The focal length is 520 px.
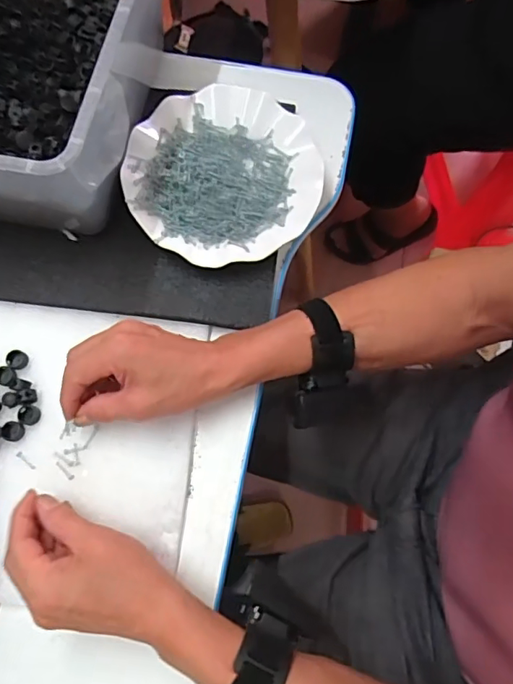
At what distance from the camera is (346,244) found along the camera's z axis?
1.189 meters

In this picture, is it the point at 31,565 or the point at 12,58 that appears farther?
the point at 12,58

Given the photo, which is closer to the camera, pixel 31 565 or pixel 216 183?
pixel 31 565

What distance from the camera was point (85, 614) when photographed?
350 mm

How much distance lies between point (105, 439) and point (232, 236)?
0.212m

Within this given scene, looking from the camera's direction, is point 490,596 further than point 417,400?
No

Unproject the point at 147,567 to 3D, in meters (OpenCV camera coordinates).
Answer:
(-0.079, 0.163, 0.373)

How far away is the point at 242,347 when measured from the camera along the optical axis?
0.420 metres

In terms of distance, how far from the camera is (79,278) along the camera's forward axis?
478 millimetres

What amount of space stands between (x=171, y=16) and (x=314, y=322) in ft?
4.476

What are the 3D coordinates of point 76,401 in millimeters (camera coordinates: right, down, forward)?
(-144, 48, 414)

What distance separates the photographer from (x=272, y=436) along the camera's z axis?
57.4 cm

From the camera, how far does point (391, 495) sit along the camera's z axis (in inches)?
22.73

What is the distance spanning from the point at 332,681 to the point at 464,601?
0.132m

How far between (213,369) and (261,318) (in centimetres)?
8.5

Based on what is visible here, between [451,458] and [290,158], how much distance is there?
33.9 centimetres

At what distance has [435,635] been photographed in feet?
1.583

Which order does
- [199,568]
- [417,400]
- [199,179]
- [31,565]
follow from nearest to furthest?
[31,565]
[199,568]
[199,179]
[417,400]

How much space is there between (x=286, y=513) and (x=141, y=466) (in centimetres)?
66.2

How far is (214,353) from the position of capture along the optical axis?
1.373ft

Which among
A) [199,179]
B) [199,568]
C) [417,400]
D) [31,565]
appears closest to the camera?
[31,565]

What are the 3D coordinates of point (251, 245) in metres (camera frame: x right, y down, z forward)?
(-0.004, -0.088, 0.472)

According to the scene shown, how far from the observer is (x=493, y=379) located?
1.770ft
